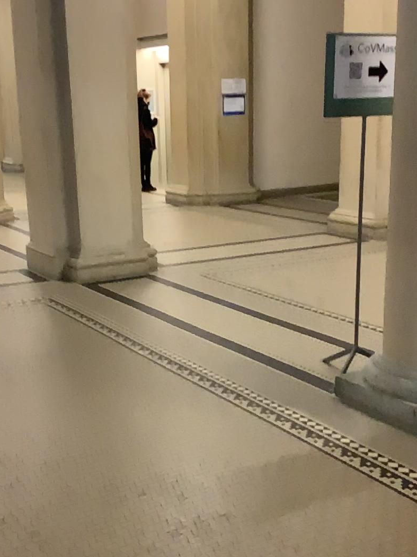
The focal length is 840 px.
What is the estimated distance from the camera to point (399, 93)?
12.9ft

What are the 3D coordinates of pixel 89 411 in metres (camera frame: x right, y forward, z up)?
(-0.59, 4.15, -0.66)

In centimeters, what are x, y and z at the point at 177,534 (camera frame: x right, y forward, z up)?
(-11, 301, -93)

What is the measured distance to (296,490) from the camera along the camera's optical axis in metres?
3.33

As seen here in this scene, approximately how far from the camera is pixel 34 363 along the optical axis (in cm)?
482

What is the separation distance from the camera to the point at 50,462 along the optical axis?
361cm

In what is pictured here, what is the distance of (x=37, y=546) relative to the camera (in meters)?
2.93

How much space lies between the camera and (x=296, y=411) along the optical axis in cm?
413

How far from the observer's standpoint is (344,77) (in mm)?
4385

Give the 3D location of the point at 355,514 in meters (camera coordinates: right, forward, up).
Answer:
(0.55, 3.13, -0.89)

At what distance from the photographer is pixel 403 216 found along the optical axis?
13.4ft

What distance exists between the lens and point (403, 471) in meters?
3.47
